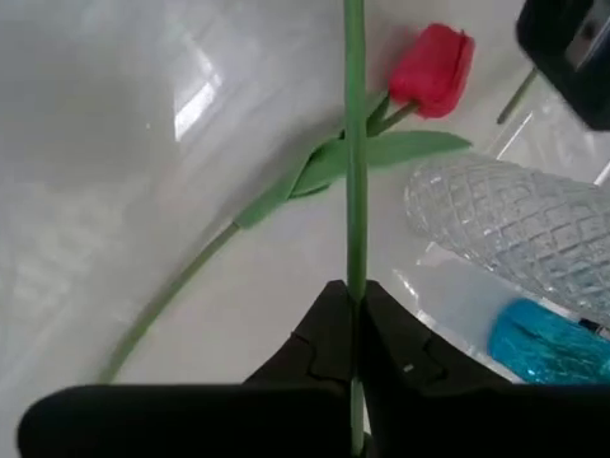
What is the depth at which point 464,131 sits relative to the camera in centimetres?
24.2

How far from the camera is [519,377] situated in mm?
359

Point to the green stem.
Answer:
(353,272)

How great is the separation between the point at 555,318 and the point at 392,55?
0.27 meters

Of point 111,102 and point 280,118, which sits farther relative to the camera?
point 280,118

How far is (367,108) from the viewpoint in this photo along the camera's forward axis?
0.20 meters

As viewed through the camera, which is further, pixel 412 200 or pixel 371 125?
pixel 412 200

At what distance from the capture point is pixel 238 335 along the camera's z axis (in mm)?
209

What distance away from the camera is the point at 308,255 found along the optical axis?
214mm

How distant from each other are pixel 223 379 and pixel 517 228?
6.47 inches

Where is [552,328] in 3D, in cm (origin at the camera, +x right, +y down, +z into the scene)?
(19.9, 8.0, 32.2)

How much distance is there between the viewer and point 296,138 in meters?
0.18

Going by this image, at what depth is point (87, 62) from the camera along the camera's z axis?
132 millimetres

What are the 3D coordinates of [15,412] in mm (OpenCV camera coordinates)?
(-115, 73, 163)

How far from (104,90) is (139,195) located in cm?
3.9

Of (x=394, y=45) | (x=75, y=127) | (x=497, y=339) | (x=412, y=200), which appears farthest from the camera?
(x=497, y=339)

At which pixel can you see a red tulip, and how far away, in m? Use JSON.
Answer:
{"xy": [436, 69], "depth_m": 0.177}

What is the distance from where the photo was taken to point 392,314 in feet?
0.27
